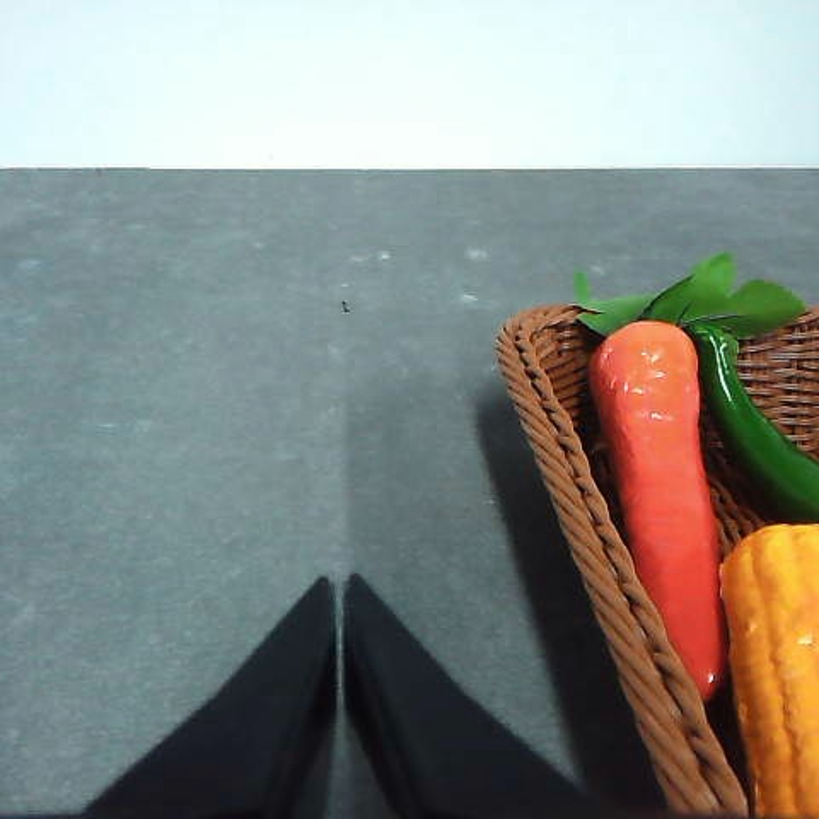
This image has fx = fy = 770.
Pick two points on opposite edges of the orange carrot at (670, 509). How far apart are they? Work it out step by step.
Real span ≈ 2.8 cm
Edge pixels: (623, 515), (711, 505)
Span in the image = sqrt((711 - 623)^2 + (515 - 505)^2) = 89 px
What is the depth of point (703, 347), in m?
0.31
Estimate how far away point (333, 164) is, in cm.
72.4
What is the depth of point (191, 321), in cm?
46.4
